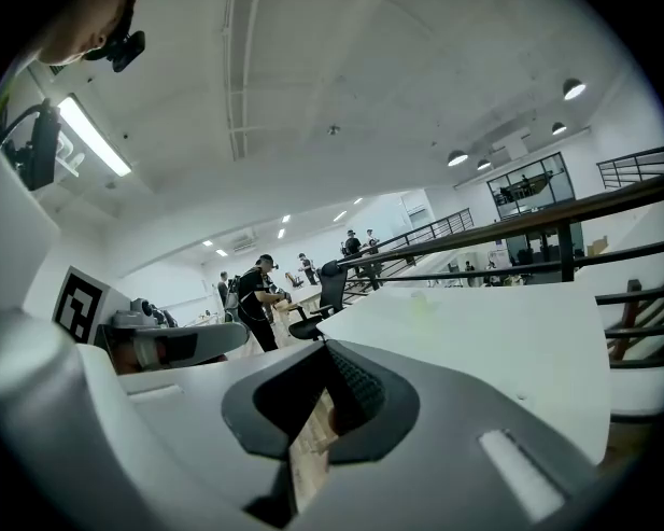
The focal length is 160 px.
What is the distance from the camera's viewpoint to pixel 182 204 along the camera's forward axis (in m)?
2.015

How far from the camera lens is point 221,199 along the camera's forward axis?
2.296m

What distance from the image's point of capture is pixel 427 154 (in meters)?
3.824

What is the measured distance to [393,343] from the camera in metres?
0.563

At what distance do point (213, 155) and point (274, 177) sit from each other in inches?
44.96

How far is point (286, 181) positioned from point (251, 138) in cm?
98.2

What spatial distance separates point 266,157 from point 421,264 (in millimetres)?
4265

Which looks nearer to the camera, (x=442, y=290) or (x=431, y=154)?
(x=442, y=290)

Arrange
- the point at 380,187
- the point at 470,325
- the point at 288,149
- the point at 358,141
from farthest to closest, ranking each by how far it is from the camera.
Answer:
the point at 380,187 → the point at 358,141 → the point at 288,149 → the point at 470,325

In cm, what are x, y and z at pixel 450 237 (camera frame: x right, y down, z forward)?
(64.9, -15.1, 77.3)

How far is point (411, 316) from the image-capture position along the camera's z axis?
69.0 cm

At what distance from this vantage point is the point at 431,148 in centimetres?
360.3

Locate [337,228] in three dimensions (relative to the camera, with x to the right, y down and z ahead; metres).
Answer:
(0.226, -1.524, 6.643)

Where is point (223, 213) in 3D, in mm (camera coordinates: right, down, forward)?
(-1816, -862, 2338)

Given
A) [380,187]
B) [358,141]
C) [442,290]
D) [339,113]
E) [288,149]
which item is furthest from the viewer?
[380,187]

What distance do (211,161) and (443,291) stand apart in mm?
3530

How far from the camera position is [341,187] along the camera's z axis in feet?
10.546

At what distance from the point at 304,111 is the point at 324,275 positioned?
258.8 centimetres

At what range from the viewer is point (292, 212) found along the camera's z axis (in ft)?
9.403

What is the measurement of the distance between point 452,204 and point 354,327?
7.053m

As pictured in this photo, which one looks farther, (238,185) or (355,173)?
(355,173)

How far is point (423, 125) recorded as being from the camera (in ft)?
9.226

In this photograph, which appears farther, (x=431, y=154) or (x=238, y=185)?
(x=431, y=154)
